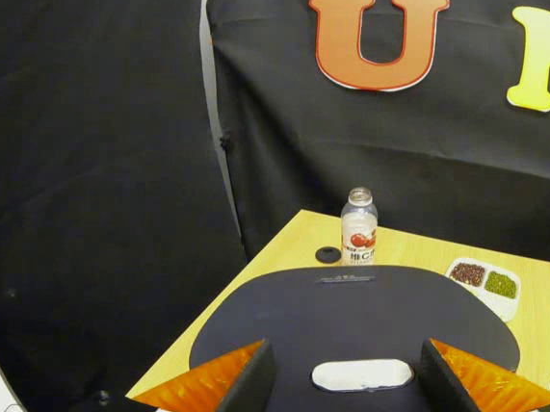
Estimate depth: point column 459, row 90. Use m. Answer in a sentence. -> The camera sees point column 459, row 90 at a depth of 0.534 meters.
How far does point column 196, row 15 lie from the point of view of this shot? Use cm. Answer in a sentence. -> The distance from the camera to point column 196, row 15 is 64.8 centimeters.
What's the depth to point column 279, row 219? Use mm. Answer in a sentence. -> In camera coordinates, point column 279, row 219 has a depth of 975 millimeters.
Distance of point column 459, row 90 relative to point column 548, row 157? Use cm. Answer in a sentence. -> The actual distance between point column 548, row 157 and point column 459, row 90 is close to 27.5 centimeters.
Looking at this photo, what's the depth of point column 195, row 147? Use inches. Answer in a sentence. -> The range from the camera to point column 195, row 147 is 32.5 inches.
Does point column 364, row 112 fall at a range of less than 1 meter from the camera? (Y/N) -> Y.
